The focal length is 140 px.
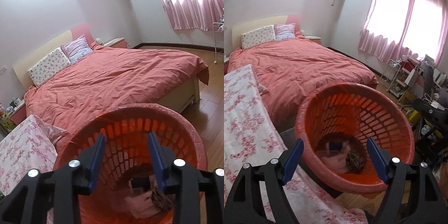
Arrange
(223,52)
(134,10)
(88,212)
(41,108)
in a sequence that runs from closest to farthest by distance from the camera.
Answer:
(88,212), (41,108), (223,52), (134,10)

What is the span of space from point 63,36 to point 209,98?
2.338 meters

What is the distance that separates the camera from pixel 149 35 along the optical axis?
2.608 m

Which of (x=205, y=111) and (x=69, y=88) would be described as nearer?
(x=205, y=111)

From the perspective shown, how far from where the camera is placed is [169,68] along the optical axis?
2.723 feet

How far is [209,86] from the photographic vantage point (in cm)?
118.0

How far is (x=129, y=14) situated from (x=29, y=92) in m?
2.537

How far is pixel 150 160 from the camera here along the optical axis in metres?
0.390

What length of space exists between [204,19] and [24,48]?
2852 mm

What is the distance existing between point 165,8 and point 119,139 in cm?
242.8

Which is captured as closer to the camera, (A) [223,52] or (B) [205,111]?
(B) [205,111]

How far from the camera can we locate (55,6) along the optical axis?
1829mm

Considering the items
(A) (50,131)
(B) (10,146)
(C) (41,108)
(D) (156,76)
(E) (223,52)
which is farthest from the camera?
(E) (223,52)

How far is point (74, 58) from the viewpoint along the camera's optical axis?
6.867 feet

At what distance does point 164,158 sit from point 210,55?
2.222 metres

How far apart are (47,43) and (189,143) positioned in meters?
2.474

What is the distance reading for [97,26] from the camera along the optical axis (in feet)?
7.729

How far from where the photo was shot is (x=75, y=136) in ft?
1.005

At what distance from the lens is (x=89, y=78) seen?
131.5cm

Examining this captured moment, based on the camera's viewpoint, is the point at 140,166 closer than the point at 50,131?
Yes

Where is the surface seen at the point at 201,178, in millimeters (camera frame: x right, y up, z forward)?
(52, -41, 65)

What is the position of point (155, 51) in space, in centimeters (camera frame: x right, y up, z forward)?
(38.5, 54.1, 114.5)

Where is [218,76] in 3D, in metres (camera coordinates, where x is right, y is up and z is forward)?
(1.185, 0.388, 1.218)
